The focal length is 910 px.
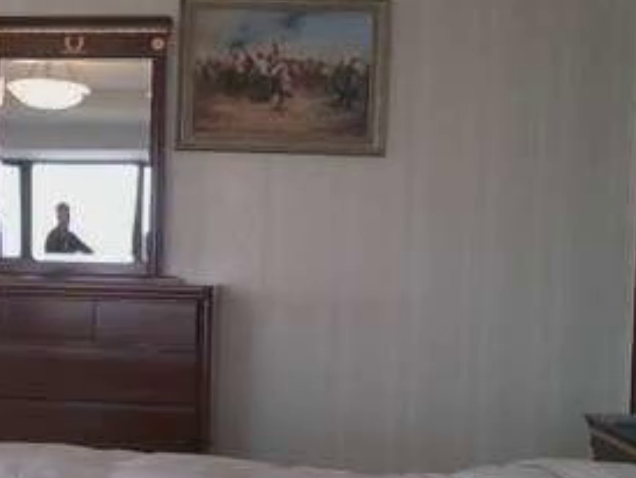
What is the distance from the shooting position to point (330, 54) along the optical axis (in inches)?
140.44

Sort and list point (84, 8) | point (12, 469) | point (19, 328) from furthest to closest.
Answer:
point (84, 8) > point (19, 328) > point (12, 469)

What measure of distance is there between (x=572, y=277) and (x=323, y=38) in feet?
4.306

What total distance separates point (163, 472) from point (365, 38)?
2.482 metres

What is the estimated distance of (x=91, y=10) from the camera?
3.532 meters

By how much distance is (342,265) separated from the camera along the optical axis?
3548mm

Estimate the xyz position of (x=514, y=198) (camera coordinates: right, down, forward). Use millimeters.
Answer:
(732, -151, 3584)

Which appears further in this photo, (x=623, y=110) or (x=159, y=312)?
(x=623, y=110)

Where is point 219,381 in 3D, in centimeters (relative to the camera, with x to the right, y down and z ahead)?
(-38.8, 55.6, 351.0)

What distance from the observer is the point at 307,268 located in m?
3.542

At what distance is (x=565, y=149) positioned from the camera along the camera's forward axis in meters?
3.599

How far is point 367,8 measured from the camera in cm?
358.1

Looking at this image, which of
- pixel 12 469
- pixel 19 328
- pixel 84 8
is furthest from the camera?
pixel 84 8

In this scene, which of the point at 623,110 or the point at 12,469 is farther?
the point at 623,110

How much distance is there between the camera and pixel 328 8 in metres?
3.574

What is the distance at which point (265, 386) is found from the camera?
11.546 feet

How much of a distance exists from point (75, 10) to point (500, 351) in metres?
2.112

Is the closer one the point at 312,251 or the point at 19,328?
the point at 19,328

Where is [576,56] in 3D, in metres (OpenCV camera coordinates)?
(0.961, -0.684, 3.614)

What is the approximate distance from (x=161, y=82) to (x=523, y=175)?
1.426 metres

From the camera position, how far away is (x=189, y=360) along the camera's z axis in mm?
3029

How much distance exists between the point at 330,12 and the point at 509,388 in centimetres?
159.5

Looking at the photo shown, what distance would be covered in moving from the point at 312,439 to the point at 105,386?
2.976ft
